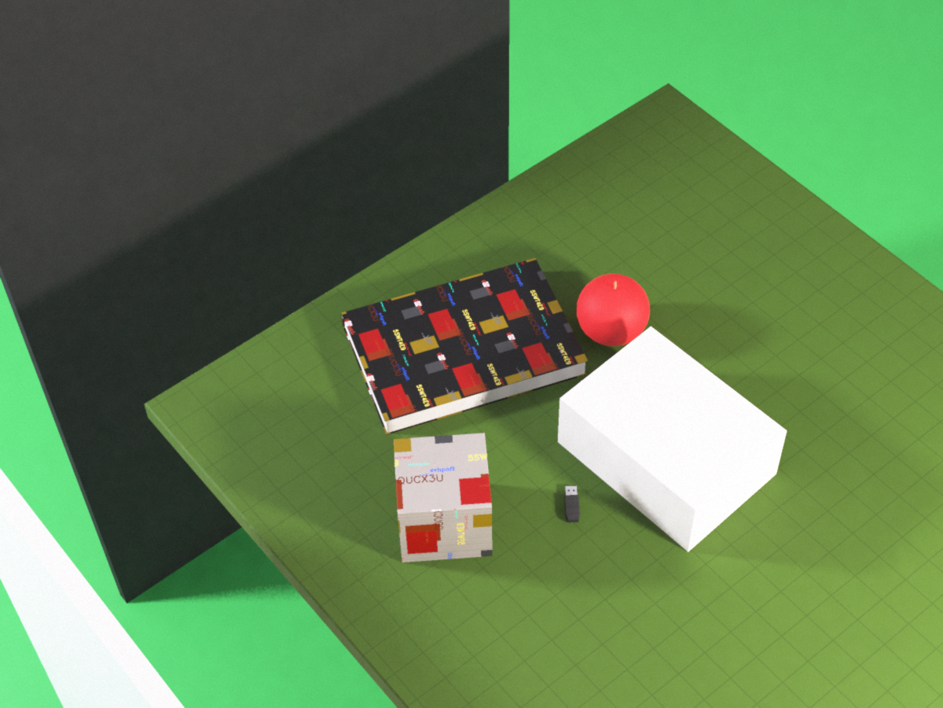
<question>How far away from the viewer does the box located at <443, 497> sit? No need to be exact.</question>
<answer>Around 1.6 m</answer>
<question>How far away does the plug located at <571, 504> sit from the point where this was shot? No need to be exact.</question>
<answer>Around 1.7 m</answer>
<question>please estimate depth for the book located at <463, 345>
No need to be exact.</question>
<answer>Around 1.8 m</answer>
